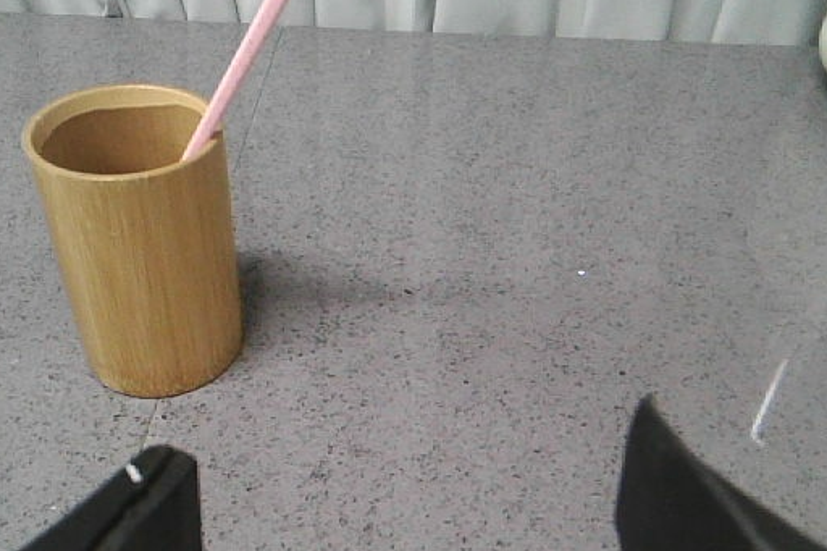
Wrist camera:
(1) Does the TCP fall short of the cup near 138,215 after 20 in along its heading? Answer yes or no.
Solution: No.
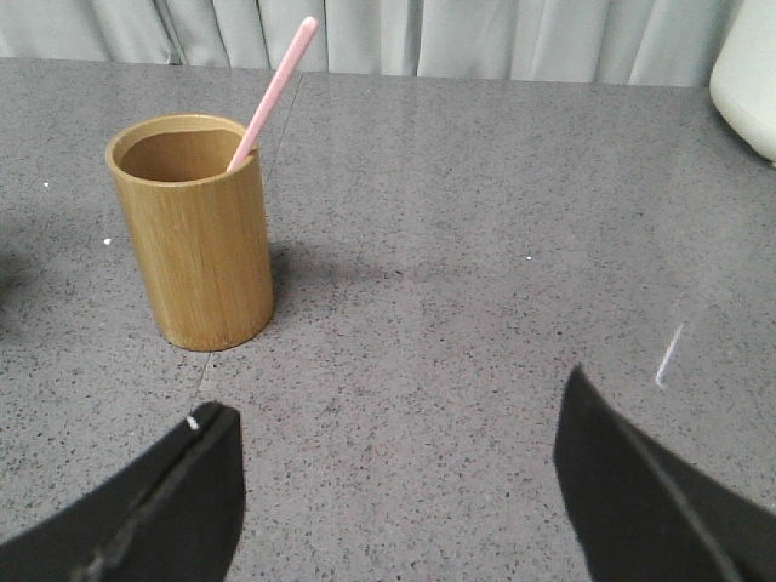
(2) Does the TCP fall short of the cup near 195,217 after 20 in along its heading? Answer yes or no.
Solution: No.
